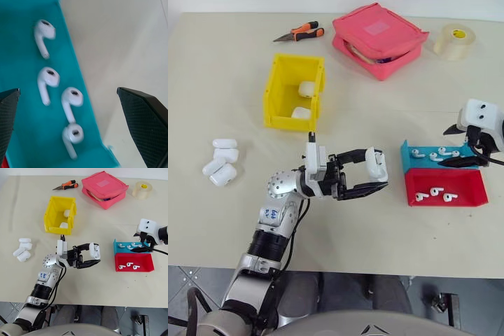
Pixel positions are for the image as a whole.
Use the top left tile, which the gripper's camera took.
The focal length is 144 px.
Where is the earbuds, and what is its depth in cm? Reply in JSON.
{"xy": [48, 79], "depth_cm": 13.8}
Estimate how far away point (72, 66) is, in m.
0.164
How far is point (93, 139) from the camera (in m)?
0.161
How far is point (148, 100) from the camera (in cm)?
7.2
